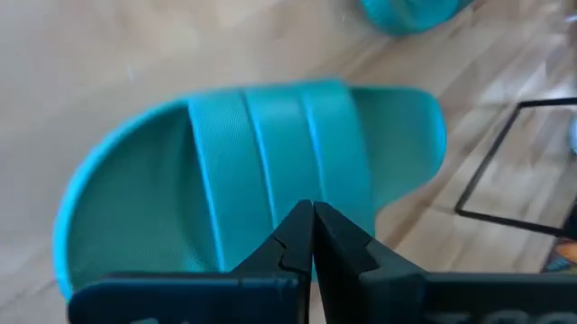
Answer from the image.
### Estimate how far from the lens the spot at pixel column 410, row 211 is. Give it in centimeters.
27.7 centimeters.

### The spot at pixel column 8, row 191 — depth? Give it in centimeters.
12.0 centimeters.

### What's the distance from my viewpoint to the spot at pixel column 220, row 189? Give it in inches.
4.9 inches.

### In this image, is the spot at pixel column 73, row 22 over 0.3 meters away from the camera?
No.

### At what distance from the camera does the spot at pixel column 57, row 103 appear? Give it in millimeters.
127 millimeters.

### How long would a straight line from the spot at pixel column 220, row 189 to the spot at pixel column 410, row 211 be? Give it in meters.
0.213 meters.

